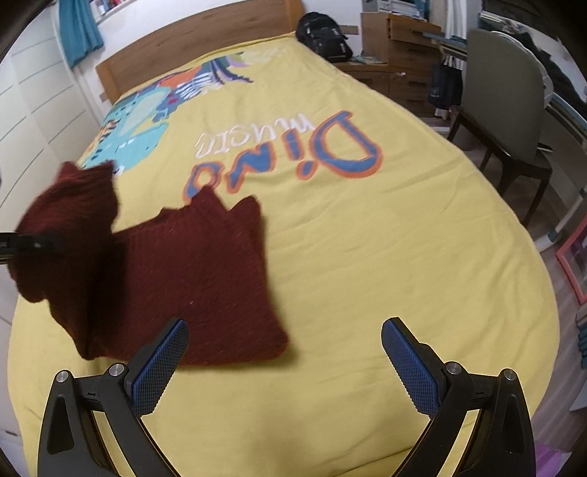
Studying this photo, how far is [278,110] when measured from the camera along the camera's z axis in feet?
1.778

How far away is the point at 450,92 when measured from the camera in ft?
3.449

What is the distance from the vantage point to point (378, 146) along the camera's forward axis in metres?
0.387

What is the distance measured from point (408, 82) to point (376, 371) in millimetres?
1810

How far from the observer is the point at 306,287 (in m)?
0.250

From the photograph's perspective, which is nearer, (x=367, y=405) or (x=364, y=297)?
(x=367, y=405)

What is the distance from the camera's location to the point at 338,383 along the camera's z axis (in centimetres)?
18.6

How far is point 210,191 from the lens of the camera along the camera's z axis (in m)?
0.313

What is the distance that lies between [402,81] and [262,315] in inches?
69.87

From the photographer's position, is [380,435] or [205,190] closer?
[380,435]

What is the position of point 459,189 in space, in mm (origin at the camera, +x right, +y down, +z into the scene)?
(279, -86, 307)

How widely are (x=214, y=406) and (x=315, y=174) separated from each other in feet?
1.090

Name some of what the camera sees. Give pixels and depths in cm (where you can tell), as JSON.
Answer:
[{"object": "wooden headboard", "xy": [195, 53]}, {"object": "grey chair", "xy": [505, 109]}, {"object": "black backpack", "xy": [324, 34]}, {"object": "bedspread", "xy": [367, 258], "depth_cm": 25.9}, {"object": "sweater", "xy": [68, 221]}]

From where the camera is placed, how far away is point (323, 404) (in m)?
0.176

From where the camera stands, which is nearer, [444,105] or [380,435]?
[380,435]

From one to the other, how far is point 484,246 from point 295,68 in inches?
40.30

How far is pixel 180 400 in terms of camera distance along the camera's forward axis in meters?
0.183

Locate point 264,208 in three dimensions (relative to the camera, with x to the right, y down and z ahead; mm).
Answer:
(-40, -43, 322)
